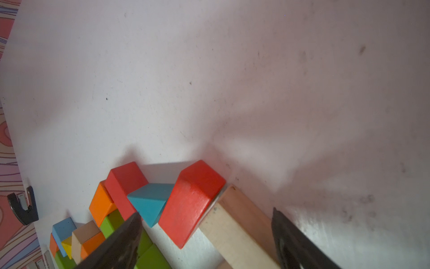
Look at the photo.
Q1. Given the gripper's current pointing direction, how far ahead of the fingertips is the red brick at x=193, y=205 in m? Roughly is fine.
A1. 0.02

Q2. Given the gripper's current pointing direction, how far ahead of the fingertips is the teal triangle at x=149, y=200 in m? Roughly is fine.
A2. 0.04

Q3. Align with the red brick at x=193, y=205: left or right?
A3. left

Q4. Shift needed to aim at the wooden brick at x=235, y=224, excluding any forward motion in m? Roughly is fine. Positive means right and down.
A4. (0.02, 0.01)

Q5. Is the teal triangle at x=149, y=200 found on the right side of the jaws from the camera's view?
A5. No.

